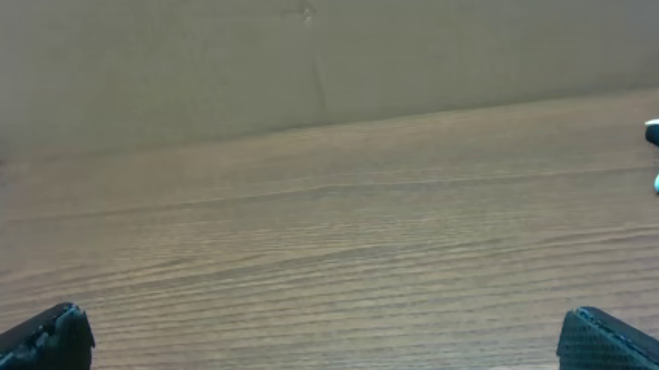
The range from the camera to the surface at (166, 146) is 682 millimeters.
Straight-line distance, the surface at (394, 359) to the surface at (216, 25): 442 millimeters.
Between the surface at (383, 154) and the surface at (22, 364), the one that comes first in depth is the surface at (22, 364).
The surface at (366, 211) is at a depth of 464 millimeters.
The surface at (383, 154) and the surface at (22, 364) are 493 millimeters apart.
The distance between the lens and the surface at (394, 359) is 318 millimeters.
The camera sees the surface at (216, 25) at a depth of 591 millimeters.
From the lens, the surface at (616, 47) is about 563 millimeters away.
